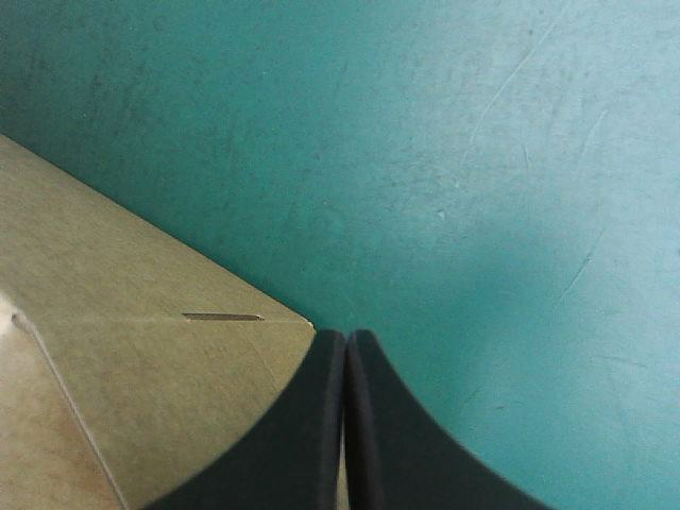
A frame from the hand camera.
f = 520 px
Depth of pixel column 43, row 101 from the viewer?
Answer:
32.8 cm
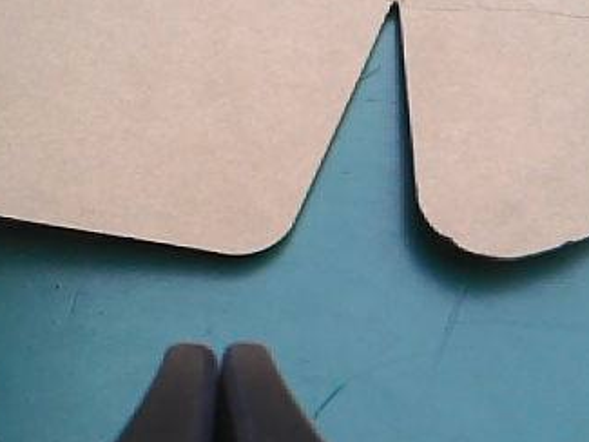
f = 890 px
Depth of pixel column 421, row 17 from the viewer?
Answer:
28.9 cm
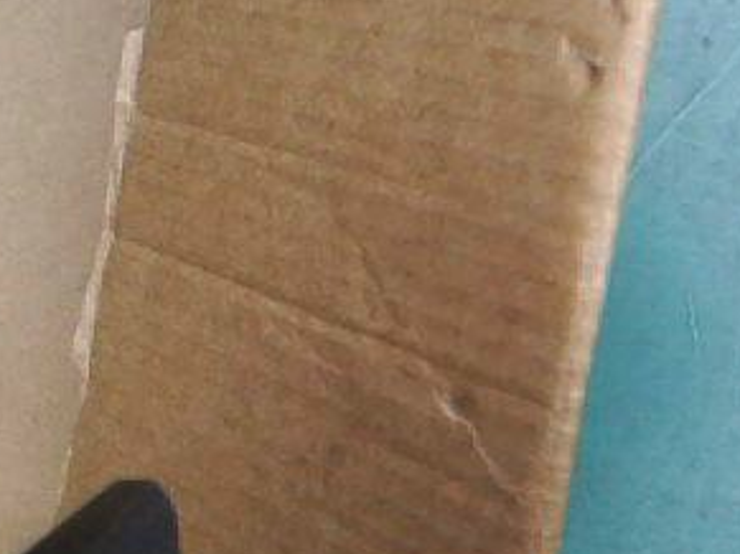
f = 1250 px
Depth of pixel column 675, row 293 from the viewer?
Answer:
24.9 cm
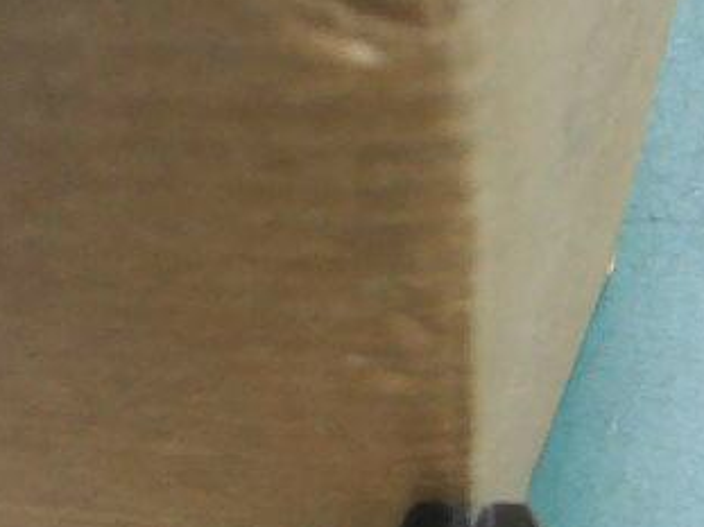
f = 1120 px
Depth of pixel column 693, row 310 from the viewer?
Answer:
25.0 cm
